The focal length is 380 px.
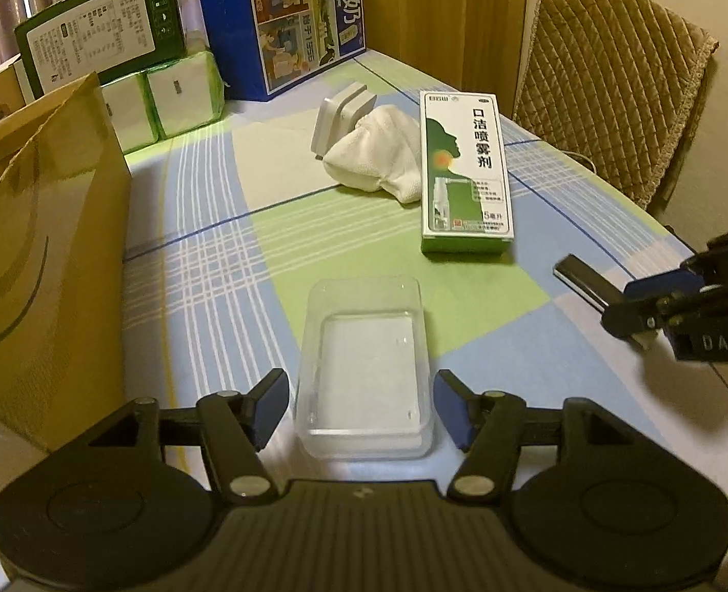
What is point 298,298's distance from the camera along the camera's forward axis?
226 millimetres

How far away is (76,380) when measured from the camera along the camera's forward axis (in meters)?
0.13

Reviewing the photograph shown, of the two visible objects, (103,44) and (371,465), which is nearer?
(371,465)

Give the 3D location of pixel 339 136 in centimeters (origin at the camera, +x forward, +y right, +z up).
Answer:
(30.4, -2.1, 13.4)

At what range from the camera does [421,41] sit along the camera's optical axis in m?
0.67

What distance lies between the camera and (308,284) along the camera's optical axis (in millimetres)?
234

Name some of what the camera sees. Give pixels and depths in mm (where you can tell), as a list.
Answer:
- brown paper bag (29,246)
- white cloth (373,161): 268 mm
- clear plastic tray (365,368)

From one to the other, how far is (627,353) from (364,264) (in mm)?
173

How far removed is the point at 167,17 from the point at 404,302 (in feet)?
1.32

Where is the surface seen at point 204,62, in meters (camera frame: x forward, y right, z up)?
(0.354, -0.185, 0.268)

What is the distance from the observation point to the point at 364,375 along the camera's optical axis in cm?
18.7

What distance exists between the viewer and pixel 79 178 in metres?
0.19

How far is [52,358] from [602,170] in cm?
86.8

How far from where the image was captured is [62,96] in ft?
0.78

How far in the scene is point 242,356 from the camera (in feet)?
0.66

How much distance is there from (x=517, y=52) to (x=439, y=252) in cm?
87.6

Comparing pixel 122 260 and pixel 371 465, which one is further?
pixel 122 260

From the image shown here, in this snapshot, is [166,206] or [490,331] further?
[166,206]
